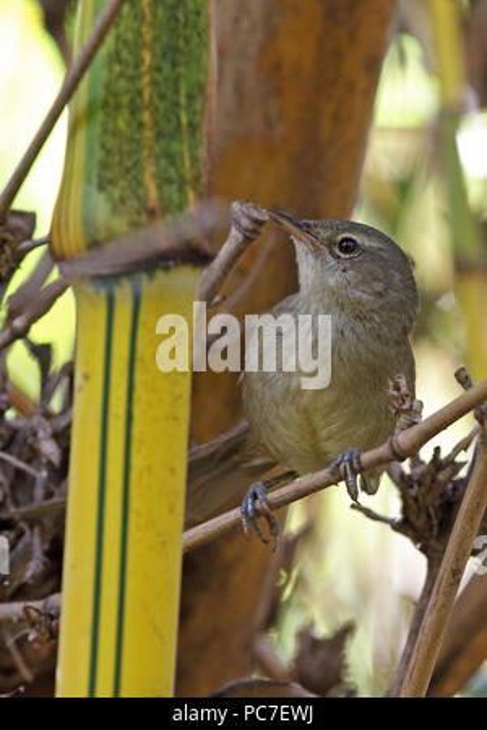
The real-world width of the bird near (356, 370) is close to 4.3 cm.
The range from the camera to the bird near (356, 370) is 41.4 cm.
